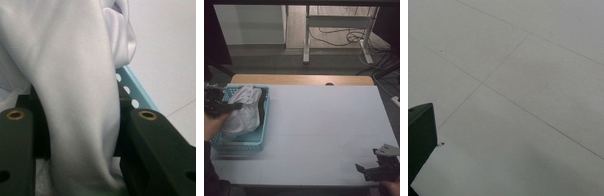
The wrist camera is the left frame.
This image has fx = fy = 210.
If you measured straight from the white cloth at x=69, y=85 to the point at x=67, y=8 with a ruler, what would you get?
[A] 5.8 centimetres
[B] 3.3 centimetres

B

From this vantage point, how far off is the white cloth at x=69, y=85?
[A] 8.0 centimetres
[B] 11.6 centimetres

A

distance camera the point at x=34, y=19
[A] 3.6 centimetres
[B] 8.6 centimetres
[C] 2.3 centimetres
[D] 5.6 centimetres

B

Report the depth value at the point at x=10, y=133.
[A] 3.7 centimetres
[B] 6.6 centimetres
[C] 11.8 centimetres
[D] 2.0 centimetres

B

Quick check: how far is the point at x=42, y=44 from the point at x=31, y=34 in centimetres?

0.7 centimetres

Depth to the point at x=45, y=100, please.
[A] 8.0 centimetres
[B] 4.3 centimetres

A

